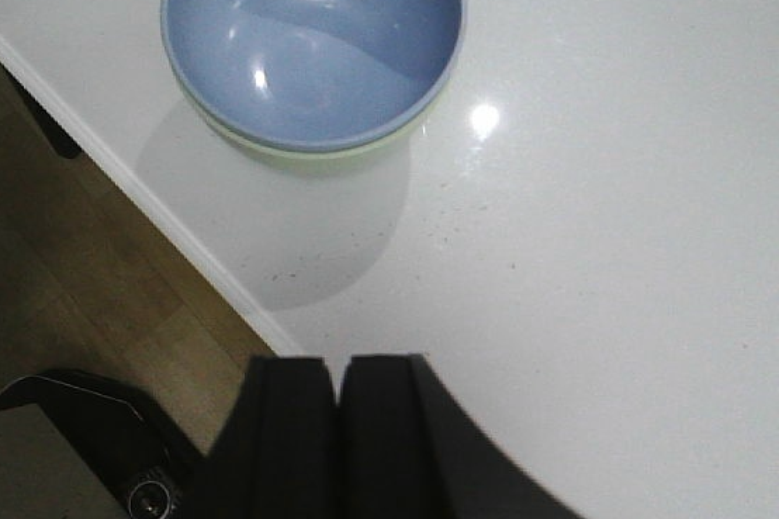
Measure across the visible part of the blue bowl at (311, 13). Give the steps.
Physical size ≈ 13.1 cm
Edge pixels: (162, 26), (461, 26)
Size in the image = 461 − 162 = 299 px
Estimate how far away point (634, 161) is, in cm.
35.9
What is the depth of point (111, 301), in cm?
119.3
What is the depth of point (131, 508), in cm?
93.1
